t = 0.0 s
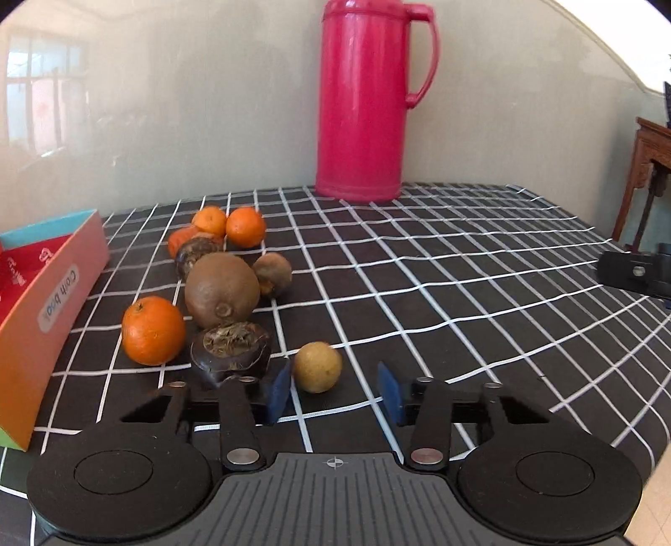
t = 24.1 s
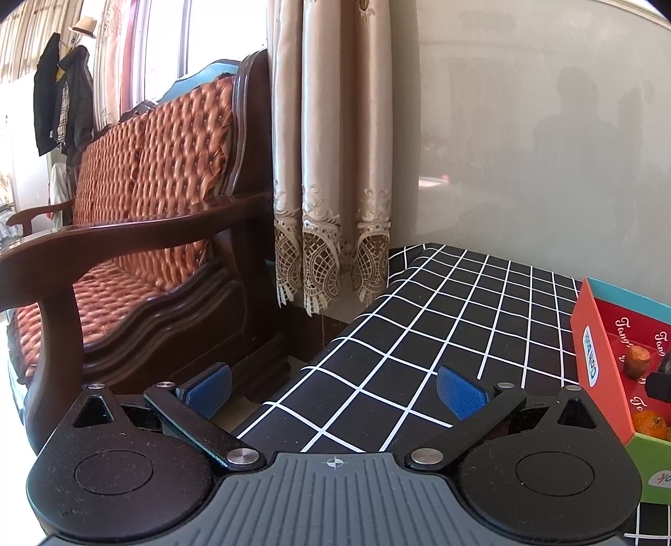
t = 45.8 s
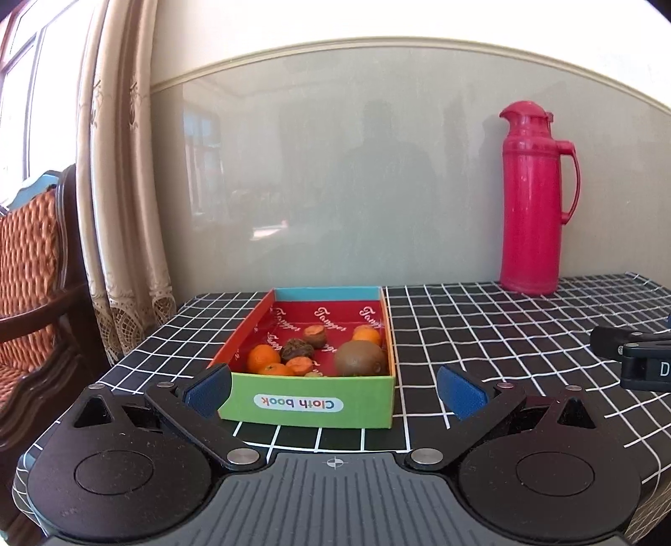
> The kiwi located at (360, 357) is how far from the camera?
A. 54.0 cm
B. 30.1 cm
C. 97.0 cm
B.
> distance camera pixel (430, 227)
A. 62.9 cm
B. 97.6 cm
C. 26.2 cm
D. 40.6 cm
A.
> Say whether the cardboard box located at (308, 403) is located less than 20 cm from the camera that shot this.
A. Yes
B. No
B.
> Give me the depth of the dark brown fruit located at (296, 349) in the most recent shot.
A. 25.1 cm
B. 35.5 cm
B.
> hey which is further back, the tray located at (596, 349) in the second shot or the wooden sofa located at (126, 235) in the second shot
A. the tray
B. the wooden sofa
B.
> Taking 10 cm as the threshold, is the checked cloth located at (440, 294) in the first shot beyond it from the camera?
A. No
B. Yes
B.
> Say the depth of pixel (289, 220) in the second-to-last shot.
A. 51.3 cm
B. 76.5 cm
A.
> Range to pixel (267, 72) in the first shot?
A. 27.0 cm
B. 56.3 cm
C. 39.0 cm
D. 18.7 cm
C.
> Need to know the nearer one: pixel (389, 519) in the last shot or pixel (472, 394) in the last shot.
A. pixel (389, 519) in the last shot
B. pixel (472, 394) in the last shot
A.
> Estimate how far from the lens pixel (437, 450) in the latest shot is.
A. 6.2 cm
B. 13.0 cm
A.
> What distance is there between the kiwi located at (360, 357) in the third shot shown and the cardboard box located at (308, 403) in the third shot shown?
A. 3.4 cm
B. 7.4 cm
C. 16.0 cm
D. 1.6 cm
B.
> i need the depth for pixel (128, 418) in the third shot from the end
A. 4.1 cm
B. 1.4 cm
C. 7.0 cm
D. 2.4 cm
C.
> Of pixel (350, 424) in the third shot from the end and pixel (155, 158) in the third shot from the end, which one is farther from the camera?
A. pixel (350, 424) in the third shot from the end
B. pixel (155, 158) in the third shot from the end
B.
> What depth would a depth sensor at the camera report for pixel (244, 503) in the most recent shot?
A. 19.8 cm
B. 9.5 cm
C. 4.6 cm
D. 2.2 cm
C.
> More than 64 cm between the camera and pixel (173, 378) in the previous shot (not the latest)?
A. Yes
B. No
B.
